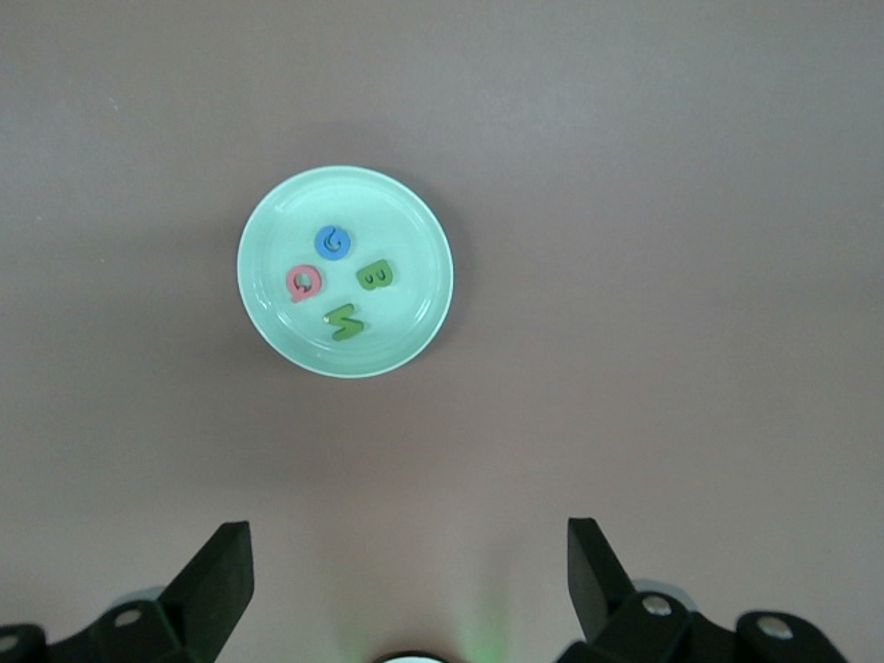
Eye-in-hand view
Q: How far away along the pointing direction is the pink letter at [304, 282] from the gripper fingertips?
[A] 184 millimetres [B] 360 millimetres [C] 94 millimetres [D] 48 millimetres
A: B
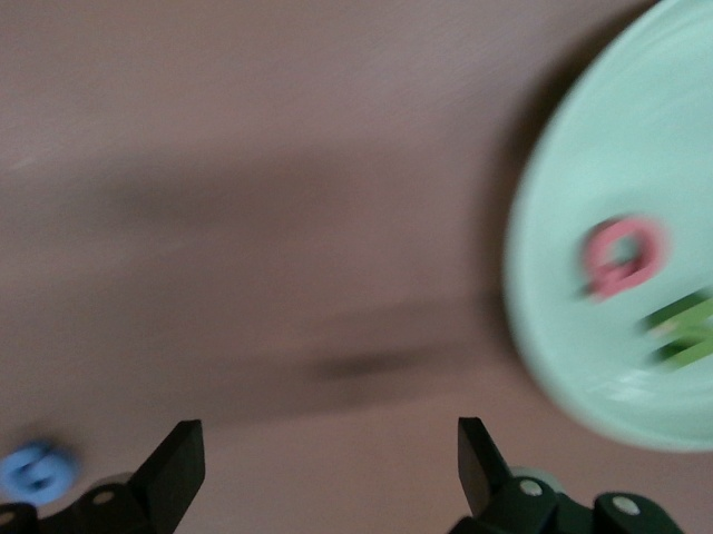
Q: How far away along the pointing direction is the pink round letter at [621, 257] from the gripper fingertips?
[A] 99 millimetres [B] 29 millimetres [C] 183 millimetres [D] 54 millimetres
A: B
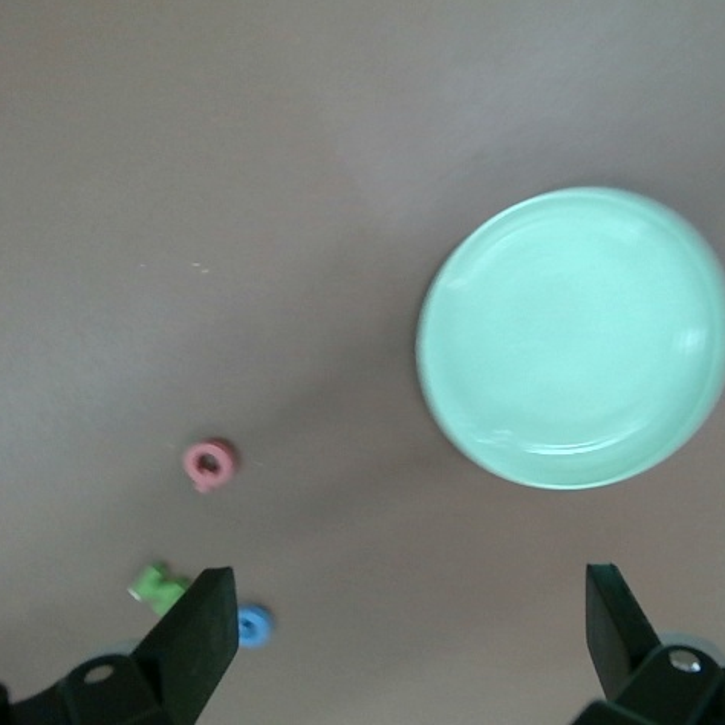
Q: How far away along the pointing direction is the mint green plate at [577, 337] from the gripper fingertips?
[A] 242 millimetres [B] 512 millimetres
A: A
